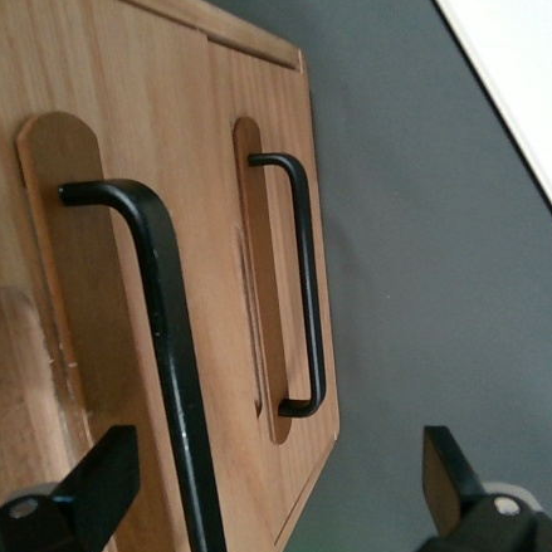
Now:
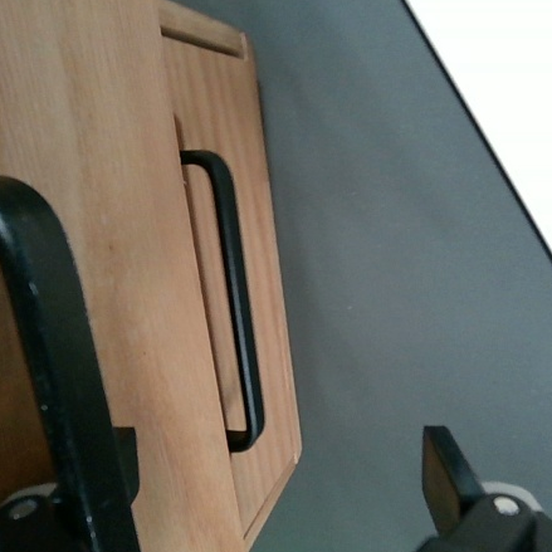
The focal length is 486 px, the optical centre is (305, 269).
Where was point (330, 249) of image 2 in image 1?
[372, 243]
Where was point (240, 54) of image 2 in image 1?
[298, 68]
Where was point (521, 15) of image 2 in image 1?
[551, 37]
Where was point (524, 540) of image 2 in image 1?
on the gripper
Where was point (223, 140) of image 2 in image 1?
[286, 144]
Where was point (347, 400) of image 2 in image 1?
[384, 382]
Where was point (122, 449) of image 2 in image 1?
on the gripper
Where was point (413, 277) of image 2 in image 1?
[448, 268]
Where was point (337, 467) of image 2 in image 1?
[372, 444]
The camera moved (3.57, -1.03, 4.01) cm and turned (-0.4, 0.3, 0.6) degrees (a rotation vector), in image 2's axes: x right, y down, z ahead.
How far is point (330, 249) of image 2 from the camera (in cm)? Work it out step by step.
Same point in image 1: (372, 243)
Lens distortion: small
Corrected for the turn = (372, 243) rotated by (0.4, -0.3, -0.6) degrees = (369, 239)
Shift in x = 369 − 330 = 39 px
Pixels from centre = 369 − 305 = 64 px
Depth = (focal length × move right − pixels from centre × move ahead) / shift = (486 × 3.57 − 64 × 4.01) / 39 = (1735.02 − 256.64) / 39 = 1478.38 / 39 = 37.9 cm
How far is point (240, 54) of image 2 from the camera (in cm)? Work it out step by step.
Same point in image 1: (298, 68)
Lens distortion: small
Corrected for the turn = (298, 68) rotated by (0.4, -0.3, -0.6) degrees = (293, 64)
Shift in x = 293 − 240 = 53 px
Pixels from centre = 293 − 305 = -12 px
Depth = (focal length × move right − pixels from centre × move ahead) / shift = (486 × 3.57 − (-12) × 4.01) / 53 = (1735.02 − (-48.12)) / 53 = 1783.14 / 53 = 33.6 cm
